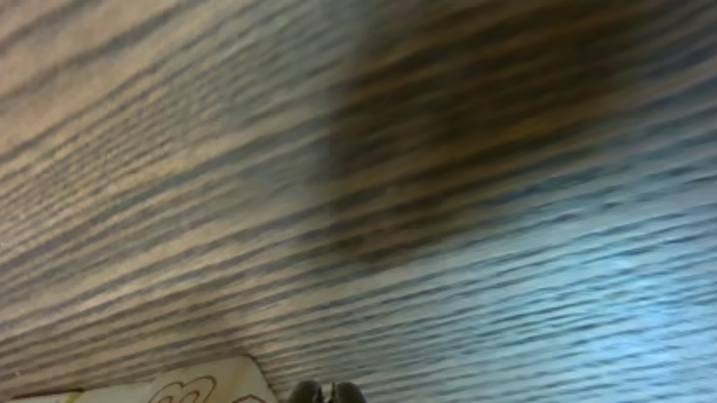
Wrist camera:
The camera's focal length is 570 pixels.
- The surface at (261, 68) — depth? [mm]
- The depth is 102mm.
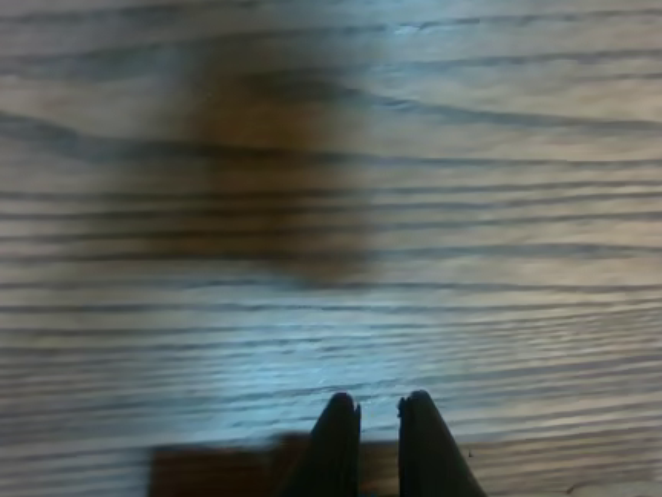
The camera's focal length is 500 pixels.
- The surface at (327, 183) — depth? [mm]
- The depth is 109mm.
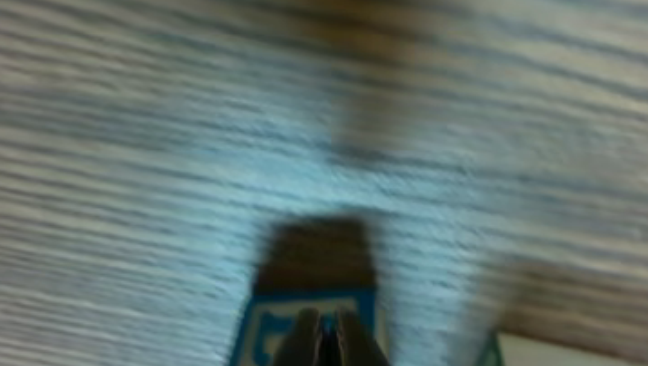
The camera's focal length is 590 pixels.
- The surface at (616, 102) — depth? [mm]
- The depth is 106mm.
